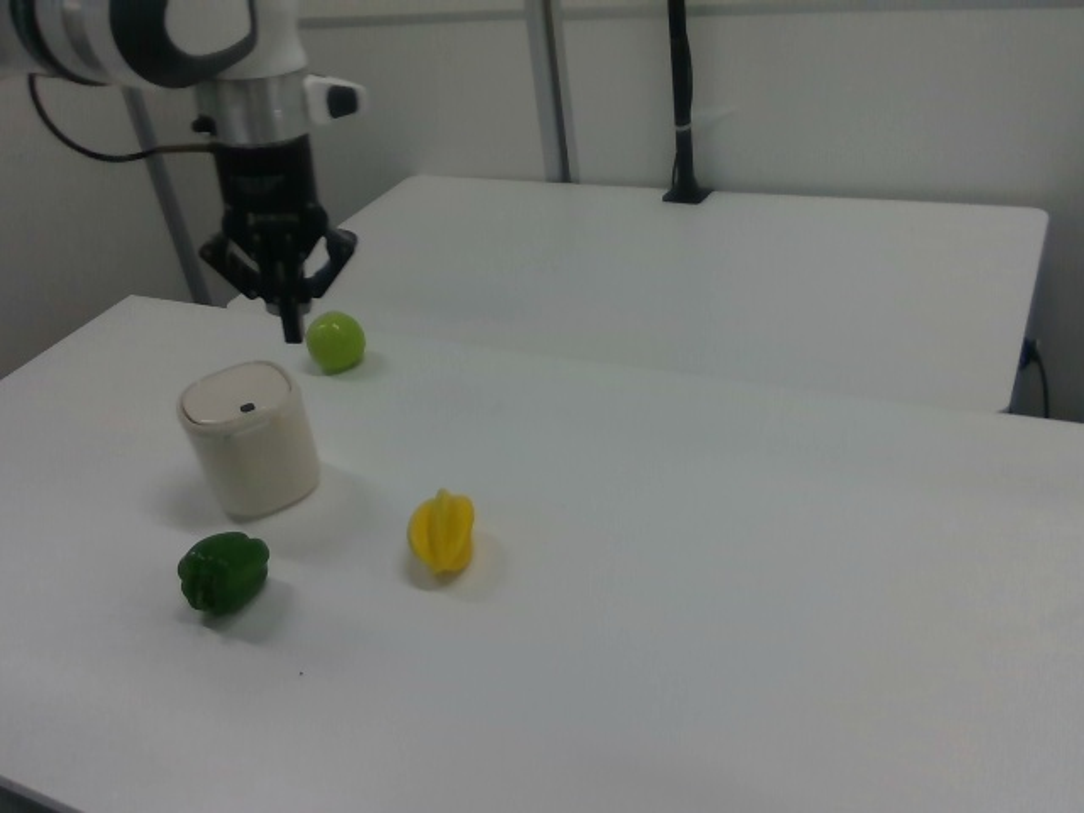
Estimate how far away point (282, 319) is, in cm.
87.7
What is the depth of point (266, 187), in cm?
79.3
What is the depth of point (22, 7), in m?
0.677
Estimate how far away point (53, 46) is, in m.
0.681
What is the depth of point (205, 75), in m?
0.700
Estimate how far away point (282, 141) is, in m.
0.791
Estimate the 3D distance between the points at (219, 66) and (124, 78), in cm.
6.3
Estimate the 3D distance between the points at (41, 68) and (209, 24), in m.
0.134
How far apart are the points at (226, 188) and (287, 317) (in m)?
0.123
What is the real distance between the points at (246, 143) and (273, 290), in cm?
13.1
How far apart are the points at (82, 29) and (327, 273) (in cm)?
26.5
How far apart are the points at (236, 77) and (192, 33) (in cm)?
7.6
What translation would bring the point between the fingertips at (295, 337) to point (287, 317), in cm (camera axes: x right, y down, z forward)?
-0.2, -1.6, -2.3
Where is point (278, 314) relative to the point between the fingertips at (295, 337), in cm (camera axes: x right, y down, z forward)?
-1.0, -1.9, -2.0
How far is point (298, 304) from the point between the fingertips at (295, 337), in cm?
4.1
